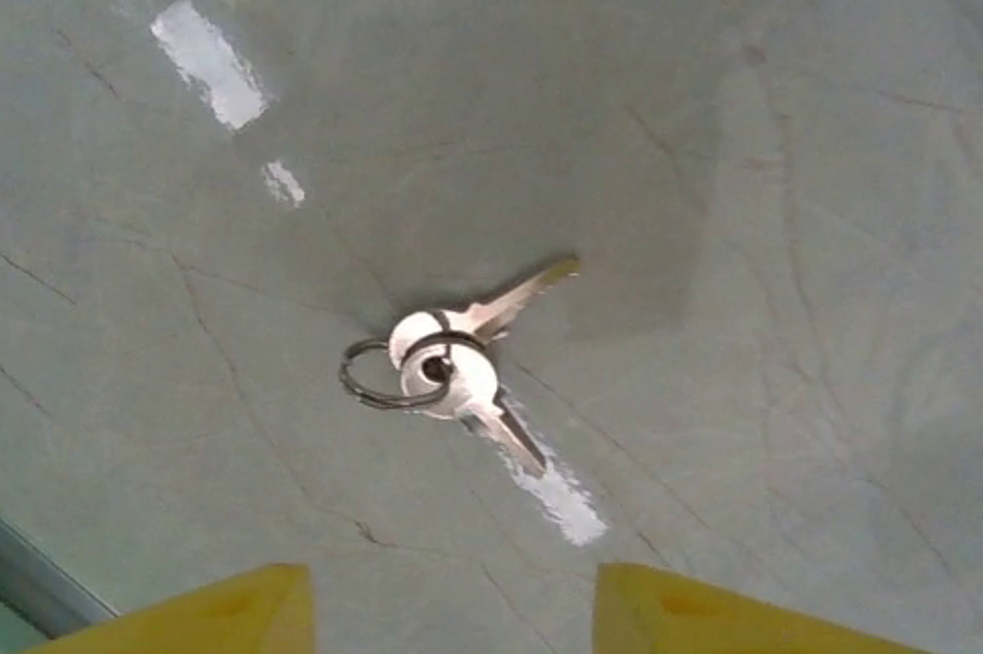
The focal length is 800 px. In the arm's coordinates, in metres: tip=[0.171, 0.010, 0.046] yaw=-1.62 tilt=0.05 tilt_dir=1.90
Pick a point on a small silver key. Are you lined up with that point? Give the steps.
Small silver key: at (473, 401)
Going straight down, the gripper lands at: (461, 432)
Error right in the picture ≈ 0.002 m
Error up in the picture ≈ 0.007 m
Picture right, in the arm's axes = (cos(yaw), sin(yaw)) = (cos(-1.62), sin(-1.62)) = (-0.049, -0.999)
Picture up, in the arm's axes = (-sin(yaw), cos(yaw)) = (0.999, -0.049)
Move = error right · picture right + error up · picture up = 0.002 · (-0.049, -0.999) + 0.007 · (0.999, -0.049) = (0.007, -0.002) m
Target = tip + move = (0.171, 0.010) + (0.007, -0.002) = (0.178, 0.008) m
Length of the move = √(0.007² + (-0.002)²) = 0.007 m
Lined up (within 0.02 m)? 0.007 < 0.02, so yes
